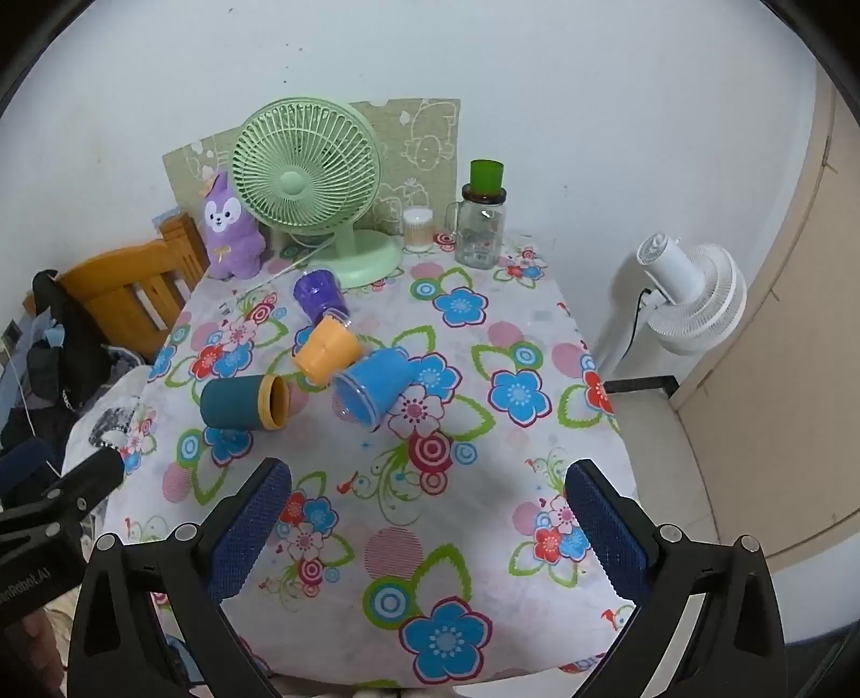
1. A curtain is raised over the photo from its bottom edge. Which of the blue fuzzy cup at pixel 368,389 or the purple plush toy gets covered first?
the blue fuzzy cup
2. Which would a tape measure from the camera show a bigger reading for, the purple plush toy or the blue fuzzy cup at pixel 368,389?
the purple plush toy
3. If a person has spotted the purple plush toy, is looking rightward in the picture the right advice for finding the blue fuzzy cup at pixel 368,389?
yes
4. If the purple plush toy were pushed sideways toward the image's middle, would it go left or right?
right
